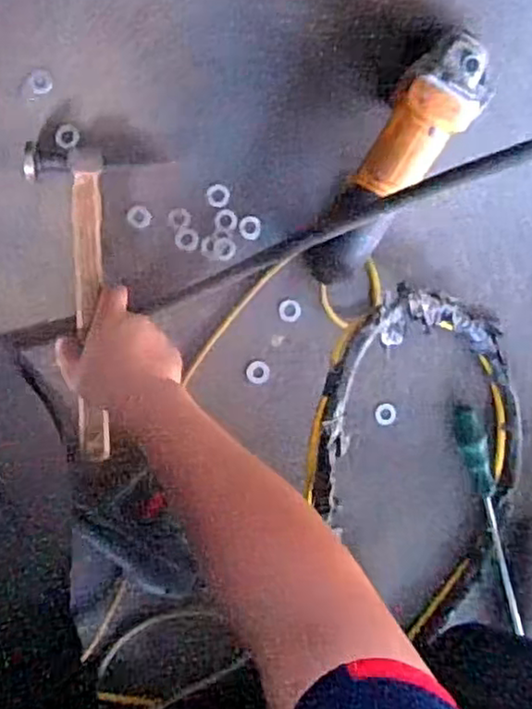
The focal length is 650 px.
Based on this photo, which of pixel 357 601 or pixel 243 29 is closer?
pixel 357 601

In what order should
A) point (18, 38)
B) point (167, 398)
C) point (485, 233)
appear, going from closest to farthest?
point (167, 398) < point (18, 38) < point (485, 233)

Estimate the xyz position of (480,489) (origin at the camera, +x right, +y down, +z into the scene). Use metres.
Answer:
(0.235, 0.148, 0.728)

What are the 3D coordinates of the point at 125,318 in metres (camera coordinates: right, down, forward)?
(-0.130, -0.033, 0.596)

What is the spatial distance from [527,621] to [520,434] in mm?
202

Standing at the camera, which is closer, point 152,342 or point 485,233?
point 152,342

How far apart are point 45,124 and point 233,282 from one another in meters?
0.24

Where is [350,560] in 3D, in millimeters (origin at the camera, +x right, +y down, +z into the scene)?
(56, 138, 444)

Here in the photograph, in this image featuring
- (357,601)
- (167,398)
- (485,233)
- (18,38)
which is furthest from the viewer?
(485,233)

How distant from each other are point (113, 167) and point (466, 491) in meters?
0.51

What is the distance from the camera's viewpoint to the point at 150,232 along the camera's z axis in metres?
0.66

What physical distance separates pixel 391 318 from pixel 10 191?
1.296 ft

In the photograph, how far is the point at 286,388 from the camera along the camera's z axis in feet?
2.33

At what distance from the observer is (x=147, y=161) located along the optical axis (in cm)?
65.2

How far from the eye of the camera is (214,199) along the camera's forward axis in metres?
0.67

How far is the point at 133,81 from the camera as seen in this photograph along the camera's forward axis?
651mm

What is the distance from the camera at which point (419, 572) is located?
2.411 ft

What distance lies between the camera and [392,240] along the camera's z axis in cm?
71.2

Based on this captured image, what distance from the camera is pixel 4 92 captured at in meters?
0.63

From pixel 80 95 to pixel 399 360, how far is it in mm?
432

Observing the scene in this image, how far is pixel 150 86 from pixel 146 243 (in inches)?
6.23

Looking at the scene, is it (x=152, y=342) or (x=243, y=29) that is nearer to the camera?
(x=152, y=342)

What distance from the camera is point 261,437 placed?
2.315ft
